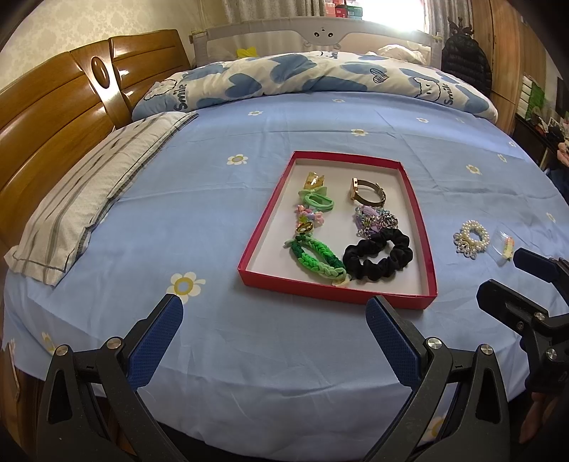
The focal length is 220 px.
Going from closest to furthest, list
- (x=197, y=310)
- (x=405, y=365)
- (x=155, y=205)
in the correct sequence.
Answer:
(x=405, y=365) < (x=197, y=310) < (x=155, y=205)

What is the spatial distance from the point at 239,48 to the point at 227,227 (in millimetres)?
1650

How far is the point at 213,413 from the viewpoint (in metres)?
0.145

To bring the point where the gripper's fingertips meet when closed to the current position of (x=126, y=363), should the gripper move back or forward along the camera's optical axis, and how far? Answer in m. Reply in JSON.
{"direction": "back", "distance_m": 0.076}

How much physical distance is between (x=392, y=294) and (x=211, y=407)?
0.199 metres

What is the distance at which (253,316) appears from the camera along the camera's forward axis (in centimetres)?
21.2

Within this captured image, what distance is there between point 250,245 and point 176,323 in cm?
15.7

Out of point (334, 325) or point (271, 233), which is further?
point (271, 233)

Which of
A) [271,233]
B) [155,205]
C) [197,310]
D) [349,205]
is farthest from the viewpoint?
[155,205]

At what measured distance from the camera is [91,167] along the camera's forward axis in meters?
0.448

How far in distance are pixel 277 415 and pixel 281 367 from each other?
0.048m

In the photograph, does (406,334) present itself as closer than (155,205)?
Yes

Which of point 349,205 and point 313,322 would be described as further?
point 349,205

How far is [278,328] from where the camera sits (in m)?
0.200

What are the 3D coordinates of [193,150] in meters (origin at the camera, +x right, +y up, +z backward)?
(-0.209, 0.214, -0.510)

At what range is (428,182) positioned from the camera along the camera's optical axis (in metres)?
0.343

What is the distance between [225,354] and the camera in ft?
0.605

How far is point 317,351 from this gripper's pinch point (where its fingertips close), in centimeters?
9.6

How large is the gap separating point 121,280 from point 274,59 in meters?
0.974

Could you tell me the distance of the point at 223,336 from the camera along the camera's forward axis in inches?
7.80

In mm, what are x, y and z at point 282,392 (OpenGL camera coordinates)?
(7, -139, -155)

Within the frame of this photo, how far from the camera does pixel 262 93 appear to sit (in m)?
0.784

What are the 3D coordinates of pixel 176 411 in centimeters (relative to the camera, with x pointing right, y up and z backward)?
(-9.5, -17.1, -14.4)

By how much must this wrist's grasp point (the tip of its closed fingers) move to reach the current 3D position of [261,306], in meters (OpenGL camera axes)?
(-0.013, -0.040, -0.088)

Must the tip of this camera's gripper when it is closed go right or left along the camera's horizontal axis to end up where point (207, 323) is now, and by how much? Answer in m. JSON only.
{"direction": "left", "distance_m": 0.069}

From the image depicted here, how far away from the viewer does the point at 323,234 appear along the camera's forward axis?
0.284 metres

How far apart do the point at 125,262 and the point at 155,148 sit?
43.0 cm
